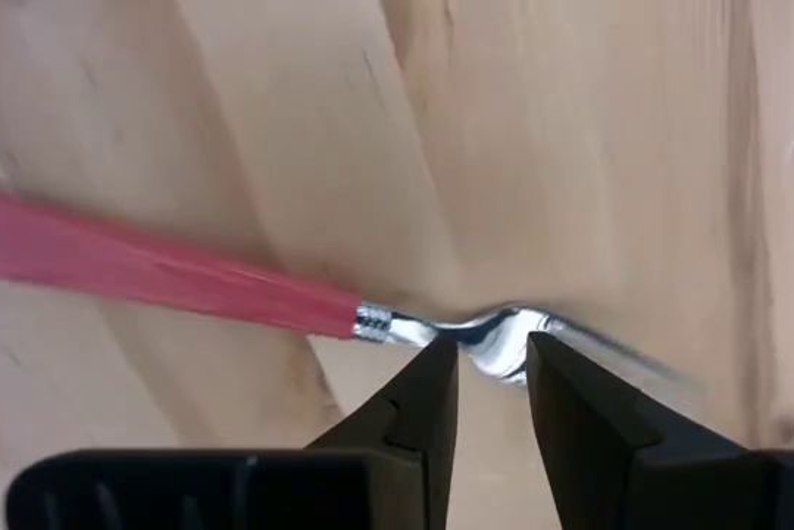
**Question:** Given the wrist camera frame, should the end effector be moved up or down to point directly at the red-handled utensil at pixel (163, 273)?
**Answer:** Up.

**Question:** Whether the red-handled utensil at pixel (163, 273) is to the gripper's right. Answer yes or no.
**Answer:** No.

**Question:** What is the forward (approach-axis) distance from the jaw tips to the red-handled utensil at pixel (163, 273)?
**Answer:** 0.9cm.

